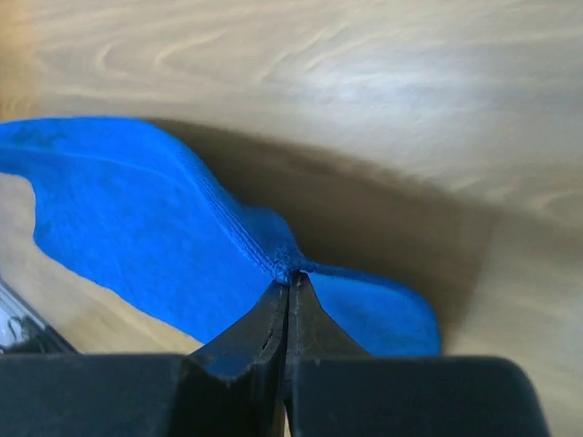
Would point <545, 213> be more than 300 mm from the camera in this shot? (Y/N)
N.

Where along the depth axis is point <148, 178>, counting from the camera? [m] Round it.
0.40

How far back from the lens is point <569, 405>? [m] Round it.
0.21

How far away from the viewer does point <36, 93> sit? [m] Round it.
0.58

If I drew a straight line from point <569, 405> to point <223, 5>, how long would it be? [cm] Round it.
35

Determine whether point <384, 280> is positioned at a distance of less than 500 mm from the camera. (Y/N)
Y.

